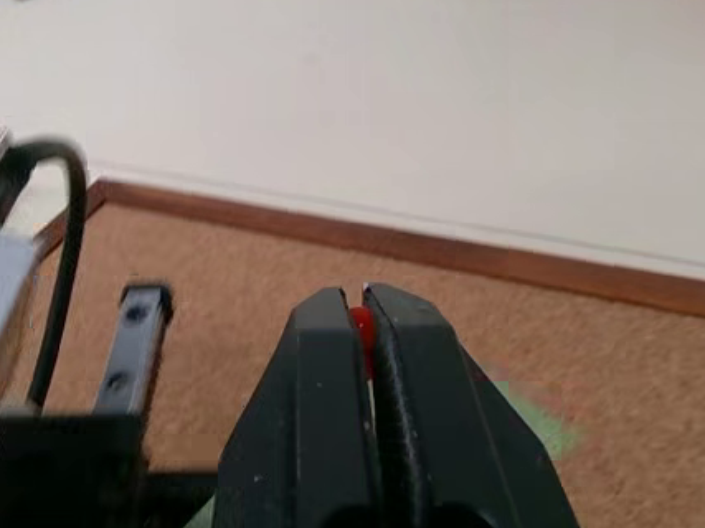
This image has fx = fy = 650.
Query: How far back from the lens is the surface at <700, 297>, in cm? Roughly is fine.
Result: 25 centimetres
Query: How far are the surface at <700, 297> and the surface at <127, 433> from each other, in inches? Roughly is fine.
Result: 9 inches
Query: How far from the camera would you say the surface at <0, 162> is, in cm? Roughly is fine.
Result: 11 centimetres
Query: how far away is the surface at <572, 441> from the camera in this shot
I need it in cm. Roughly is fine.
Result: 22 centimetres
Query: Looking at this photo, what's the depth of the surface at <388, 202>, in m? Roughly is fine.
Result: 0.34 metres
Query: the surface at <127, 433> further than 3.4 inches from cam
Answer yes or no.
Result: Yes
